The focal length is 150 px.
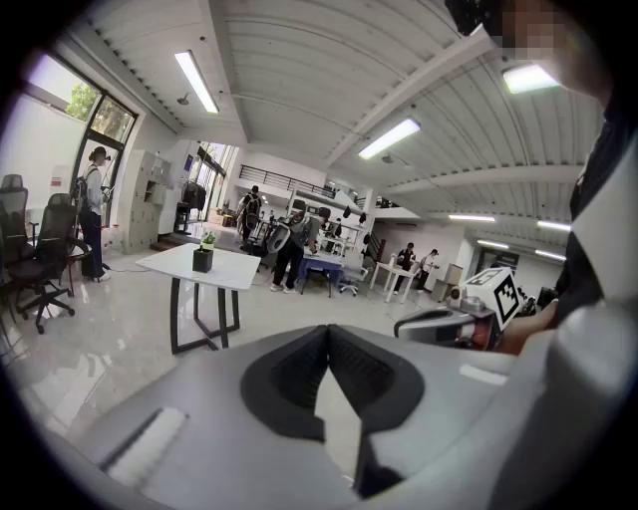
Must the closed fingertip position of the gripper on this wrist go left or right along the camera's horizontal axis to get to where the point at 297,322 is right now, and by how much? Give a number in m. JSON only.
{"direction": "left", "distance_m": 0.297}

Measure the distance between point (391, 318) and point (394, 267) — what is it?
1.32 metres

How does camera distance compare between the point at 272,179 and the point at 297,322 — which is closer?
the point at 297,322

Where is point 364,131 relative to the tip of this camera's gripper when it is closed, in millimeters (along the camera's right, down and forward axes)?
(615, -1808, 1662)

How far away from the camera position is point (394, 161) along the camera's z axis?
2.60 metres

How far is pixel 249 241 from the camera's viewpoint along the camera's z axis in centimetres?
296.1

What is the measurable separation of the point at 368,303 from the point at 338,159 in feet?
10.87

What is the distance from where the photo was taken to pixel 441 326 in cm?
14.9

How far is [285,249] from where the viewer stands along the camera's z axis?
235.7cm

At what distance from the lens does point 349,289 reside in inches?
136.30

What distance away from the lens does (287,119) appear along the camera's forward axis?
2072mm

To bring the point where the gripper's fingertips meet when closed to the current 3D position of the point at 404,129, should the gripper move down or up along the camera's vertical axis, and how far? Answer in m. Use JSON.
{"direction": "up", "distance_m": 1.454}

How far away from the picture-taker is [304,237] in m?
2.33

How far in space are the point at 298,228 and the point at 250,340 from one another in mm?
1608

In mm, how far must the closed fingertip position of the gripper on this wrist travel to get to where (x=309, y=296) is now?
2572

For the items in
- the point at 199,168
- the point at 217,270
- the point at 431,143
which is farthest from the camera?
the point at 199,168

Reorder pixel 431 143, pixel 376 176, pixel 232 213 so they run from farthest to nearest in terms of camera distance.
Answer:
pixel 232 213, pixel 376 176, pixel 431 143

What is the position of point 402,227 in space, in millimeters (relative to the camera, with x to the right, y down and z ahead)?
(3462, -1113, 5915)

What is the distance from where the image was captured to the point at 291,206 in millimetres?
2943

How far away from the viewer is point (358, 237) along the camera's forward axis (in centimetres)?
398.4

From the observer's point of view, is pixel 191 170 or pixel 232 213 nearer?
pixel 191 170

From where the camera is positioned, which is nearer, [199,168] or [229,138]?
[229,138]

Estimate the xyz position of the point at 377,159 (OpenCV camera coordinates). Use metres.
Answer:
(1.178, -1.967, 2.743)

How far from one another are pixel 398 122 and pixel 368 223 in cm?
242.9

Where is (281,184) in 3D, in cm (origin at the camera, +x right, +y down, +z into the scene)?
(-158.2, -277.8, 563.8)

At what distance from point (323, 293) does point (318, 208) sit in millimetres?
1874

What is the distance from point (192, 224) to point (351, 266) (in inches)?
215.06
